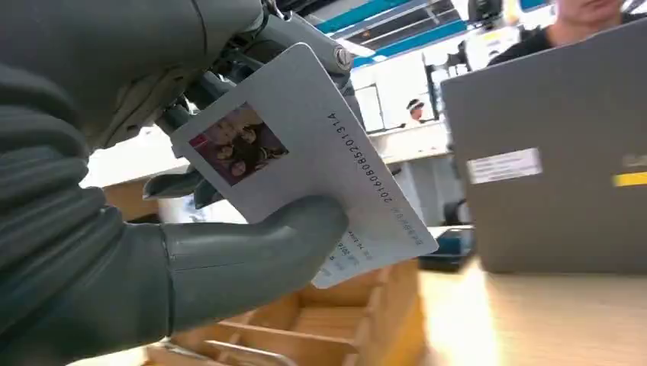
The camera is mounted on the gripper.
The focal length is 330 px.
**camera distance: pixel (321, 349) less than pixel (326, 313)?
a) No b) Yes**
b) Yes

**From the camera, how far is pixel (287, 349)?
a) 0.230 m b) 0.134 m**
a) 0.230 m

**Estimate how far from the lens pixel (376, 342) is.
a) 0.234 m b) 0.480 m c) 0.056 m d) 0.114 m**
a) 0.234 m

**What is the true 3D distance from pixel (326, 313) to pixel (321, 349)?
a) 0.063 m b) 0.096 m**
b) 0.096 m

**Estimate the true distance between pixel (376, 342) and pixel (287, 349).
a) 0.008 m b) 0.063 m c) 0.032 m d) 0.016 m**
b) 0.063 m

